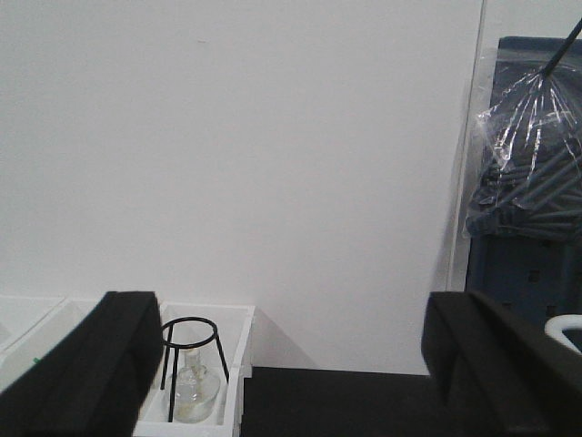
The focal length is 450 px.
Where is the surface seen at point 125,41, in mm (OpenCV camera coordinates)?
(-239, -242, 667)

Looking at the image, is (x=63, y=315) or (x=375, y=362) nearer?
(x=63, y=315)

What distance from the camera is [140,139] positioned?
699 mm

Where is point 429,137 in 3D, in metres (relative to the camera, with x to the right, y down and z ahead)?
(0.215, -0.103, 0.685)

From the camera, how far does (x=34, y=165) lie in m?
0.712

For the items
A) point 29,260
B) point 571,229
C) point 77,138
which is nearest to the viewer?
point 571,229

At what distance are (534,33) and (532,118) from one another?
0.444ft

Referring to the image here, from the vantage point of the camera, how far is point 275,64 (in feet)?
2.196

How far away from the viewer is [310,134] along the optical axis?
0.689 metres

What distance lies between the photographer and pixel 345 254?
0.728 meters

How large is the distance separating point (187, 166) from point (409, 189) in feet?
1.146

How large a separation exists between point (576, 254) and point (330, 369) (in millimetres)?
427

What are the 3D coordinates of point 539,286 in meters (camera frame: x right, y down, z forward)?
(0.386, 0.124, 0.694)

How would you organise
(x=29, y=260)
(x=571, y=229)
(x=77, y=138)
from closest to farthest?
(x=571, y=229)
(x=77, y=138)
(x=29, y=260)

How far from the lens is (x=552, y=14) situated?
644mm

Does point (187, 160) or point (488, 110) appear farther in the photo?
point (187, 160)

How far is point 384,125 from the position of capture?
26.92 inches

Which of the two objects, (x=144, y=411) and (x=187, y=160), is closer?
(x=144, y=411)

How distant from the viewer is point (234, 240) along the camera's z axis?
729 mm

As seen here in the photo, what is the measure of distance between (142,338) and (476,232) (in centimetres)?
59.3

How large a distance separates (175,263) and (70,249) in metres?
0.171

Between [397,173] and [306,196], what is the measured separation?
146 mm

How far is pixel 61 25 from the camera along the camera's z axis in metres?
0.664
